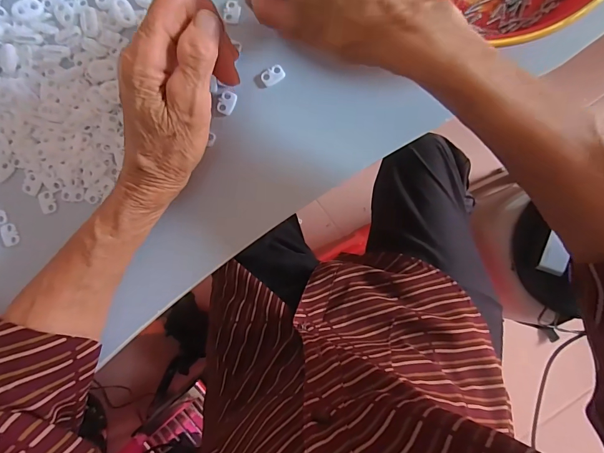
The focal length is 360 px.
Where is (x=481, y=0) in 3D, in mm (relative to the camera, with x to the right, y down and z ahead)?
(135, -170, 275)

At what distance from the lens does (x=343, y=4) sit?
188mm

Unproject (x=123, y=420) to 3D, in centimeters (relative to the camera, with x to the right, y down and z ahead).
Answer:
(-52.0, 56.2, 102.3)

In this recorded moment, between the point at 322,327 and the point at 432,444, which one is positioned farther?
the point at 322,327

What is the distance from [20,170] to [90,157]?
6.5 cm

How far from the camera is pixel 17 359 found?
224 mm

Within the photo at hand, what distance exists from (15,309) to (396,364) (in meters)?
0.329

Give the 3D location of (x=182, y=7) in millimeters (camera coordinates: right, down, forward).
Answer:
(-70, -127, 204)

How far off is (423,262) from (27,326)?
0.401 meters

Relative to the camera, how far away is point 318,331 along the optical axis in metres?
0.414

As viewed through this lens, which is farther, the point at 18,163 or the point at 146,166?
the point at 18,163

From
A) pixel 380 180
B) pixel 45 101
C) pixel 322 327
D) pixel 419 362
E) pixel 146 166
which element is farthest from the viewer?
pixel 380 180

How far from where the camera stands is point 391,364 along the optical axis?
1.208ft

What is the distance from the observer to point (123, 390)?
3.282 ft

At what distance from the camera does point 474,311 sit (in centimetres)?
43.2

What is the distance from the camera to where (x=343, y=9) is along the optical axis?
18.9 centimetres

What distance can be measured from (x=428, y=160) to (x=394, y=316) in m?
0.236

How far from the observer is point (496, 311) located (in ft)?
1.538

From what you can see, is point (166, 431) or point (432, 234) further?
point (166, 431)

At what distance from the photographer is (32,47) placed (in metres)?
0.271

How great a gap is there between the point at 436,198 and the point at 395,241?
85 mm

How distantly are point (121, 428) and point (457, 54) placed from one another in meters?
1.226

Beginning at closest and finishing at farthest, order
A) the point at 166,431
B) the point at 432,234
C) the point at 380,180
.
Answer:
the point at 432,234
the point at 380,180
the point at 166,431
